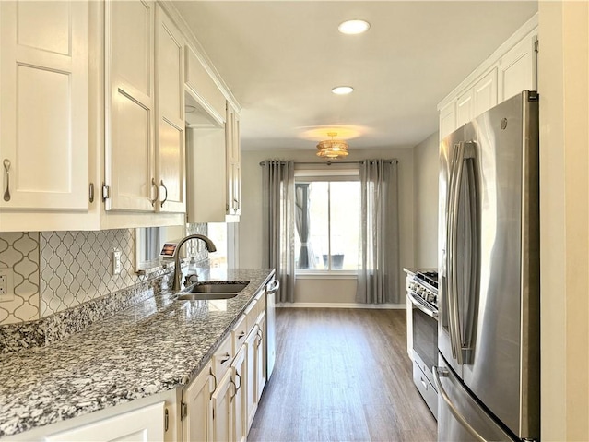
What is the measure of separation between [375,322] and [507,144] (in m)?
4.40

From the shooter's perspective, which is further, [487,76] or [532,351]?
[487,76]

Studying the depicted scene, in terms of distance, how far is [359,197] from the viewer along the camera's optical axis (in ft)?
21.0

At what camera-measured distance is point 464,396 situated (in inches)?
71.1

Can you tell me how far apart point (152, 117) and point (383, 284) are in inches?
204

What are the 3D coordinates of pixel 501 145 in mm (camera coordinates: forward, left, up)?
(1508, -770, 281)

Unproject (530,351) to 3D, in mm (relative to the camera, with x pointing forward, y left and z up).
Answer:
(1390, -807, -444)

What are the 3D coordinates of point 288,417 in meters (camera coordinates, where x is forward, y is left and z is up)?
(2.87, 0.05, -1.39)

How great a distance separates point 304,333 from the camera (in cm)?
499

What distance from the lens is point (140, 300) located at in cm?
236

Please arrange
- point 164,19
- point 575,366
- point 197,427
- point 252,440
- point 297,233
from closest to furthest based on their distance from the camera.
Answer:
1. point 575,366
2. point 197,427
3. point 164,19
4. point 252,440
5. point 297,233

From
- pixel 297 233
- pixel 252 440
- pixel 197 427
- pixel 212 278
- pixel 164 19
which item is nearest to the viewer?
pixel 197 427

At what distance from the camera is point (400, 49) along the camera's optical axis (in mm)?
2514

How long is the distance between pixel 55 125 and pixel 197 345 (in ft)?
2.96

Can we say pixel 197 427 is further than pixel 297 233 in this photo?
No

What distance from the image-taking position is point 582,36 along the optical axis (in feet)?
3.88

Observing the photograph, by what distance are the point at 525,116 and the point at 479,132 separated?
29cm

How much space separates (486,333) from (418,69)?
1972mm

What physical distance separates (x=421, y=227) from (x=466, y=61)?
3.48 metres

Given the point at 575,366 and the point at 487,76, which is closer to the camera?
the point at 575,366

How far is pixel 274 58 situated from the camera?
8.77 ft

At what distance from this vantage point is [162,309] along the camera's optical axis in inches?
86.4

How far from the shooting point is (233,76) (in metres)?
3.00
